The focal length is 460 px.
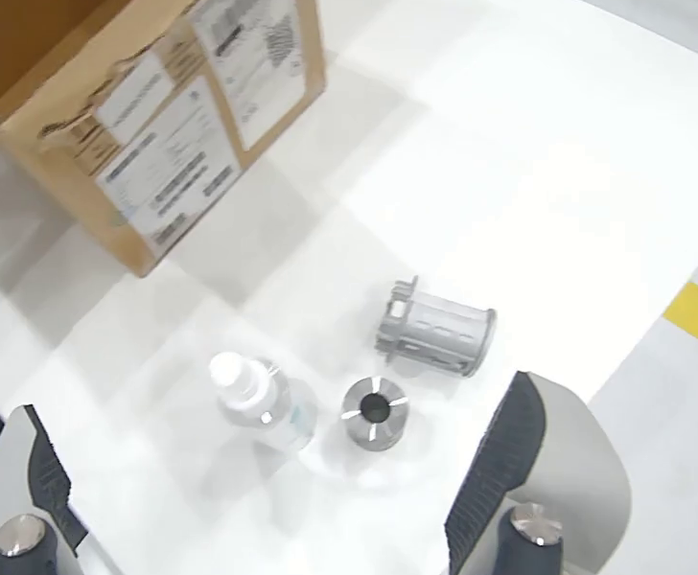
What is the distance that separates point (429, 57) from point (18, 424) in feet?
1.461

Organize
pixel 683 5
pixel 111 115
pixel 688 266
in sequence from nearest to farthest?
pixel 111 115 < pixel 688 266 < pixel 683 5

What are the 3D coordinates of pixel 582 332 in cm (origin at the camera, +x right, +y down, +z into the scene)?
(15.8, 3.4, 33.1)

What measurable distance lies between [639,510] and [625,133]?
68.8 cm

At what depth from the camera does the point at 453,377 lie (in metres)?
0.322

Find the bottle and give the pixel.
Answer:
(264, 409)

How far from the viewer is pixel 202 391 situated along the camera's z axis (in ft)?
1.084

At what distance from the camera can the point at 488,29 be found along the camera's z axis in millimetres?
453

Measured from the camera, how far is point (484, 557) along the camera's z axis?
0.073 metres

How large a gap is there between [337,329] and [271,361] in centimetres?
5.4

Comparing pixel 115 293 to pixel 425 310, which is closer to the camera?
pixel 425 310

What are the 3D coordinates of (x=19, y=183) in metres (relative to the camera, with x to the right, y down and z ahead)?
(-0.326, -0.103, 0.436)

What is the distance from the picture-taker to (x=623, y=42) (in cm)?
43.1

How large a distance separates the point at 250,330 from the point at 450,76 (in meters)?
0.280

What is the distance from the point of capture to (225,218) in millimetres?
390

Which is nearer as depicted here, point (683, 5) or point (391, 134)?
point (391, 134)

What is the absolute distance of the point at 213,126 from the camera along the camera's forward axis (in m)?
0.354

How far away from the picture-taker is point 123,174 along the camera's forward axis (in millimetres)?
309
